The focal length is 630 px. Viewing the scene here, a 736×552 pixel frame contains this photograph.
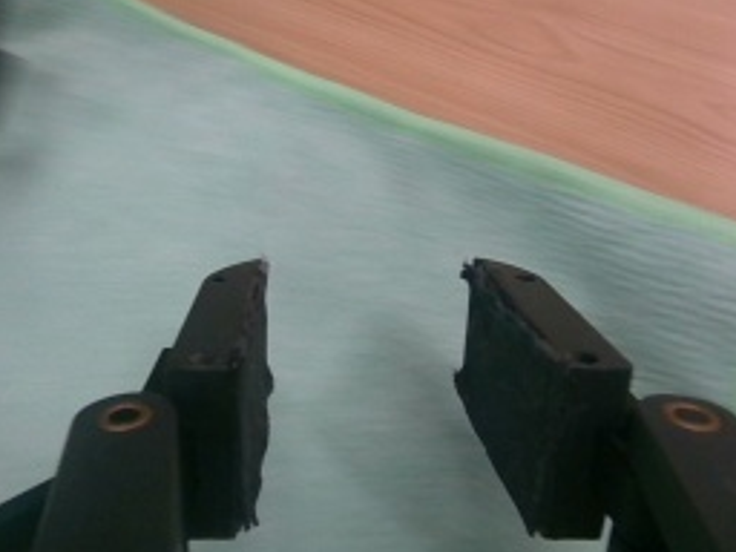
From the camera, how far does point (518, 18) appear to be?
0.192 metres

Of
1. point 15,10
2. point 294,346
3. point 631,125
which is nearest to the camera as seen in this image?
point 294,346

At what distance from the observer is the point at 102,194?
16.3 centimetres

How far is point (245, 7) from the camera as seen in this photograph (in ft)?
0.670

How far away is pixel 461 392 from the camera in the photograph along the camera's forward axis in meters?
0.126

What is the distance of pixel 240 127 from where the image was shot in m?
0.173

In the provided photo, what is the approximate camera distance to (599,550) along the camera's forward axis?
0.351ft

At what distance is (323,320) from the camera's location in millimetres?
138

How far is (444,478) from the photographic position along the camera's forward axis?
11.9cm

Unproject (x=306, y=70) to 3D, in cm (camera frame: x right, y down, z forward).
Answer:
(-1.9, -6.1, 18.5)

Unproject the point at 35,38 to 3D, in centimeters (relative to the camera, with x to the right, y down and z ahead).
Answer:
(-11.3, -8.1, 20.3)

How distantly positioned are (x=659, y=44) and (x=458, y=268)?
0.315ft

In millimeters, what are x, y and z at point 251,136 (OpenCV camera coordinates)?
(-32, -39, 171)

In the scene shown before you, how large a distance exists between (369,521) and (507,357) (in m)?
0.048

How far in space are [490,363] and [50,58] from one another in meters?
0.181

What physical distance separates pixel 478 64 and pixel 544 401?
0.130m

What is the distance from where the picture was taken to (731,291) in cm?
13.8

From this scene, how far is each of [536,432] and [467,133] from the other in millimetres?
105

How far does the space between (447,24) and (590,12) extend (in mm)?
42

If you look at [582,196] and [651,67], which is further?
[651,67]

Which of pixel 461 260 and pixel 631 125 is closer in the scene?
pixel 461 260

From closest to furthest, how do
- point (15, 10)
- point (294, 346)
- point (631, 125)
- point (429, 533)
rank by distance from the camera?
1. point (429, 533)
2. point (294, 346)
3. point (631, 125)
4. point (15, 10)
